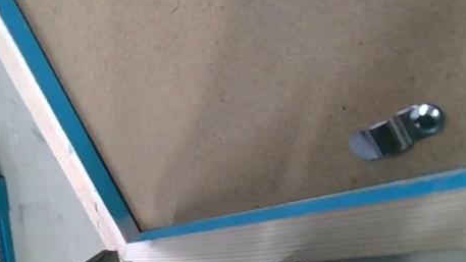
What is the true length of the small metal clip located at (385, 141), not its size in pixels, in centimeters?
2.3 cm.
Range to the small metal clip located at (385, 141), in centimeters?
11.0 cm.
Say the depth of the brown board located at (244, 44). Answer in centimeters.
12.1 cm.
